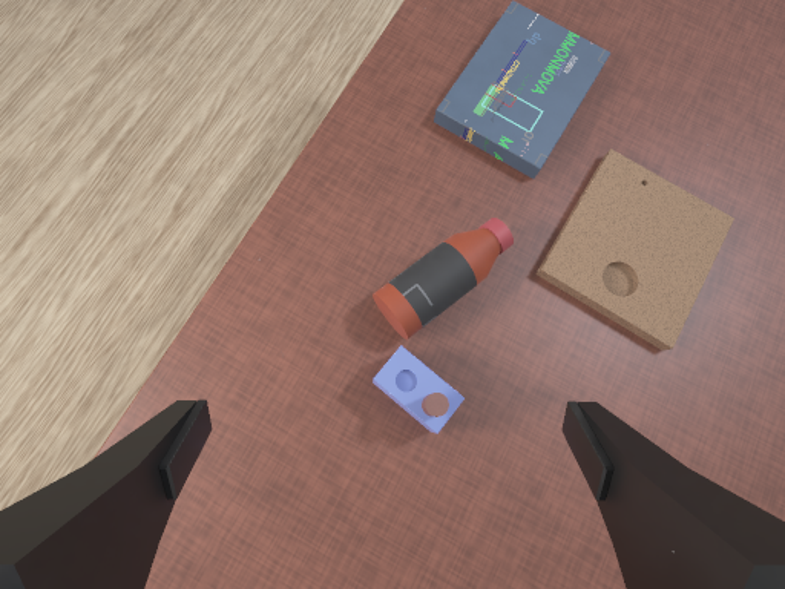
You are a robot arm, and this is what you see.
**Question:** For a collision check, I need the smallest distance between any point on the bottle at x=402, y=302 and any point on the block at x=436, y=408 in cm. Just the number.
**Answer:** 1.0

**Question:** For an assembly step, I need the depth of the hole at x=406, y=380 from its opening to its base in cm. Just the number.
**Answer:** 0.5

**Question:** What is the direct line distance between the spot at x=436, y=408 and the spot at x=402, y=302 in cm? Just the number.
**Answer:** 8.6

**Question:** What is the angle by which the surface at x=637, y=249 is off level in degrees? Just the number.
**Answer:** 0

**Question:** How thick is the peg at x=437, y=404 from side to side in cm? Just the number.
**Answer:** 1.7

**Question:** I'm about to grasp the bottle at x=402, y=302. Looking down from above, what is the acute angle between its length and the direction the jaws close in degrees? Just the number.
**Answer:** 38

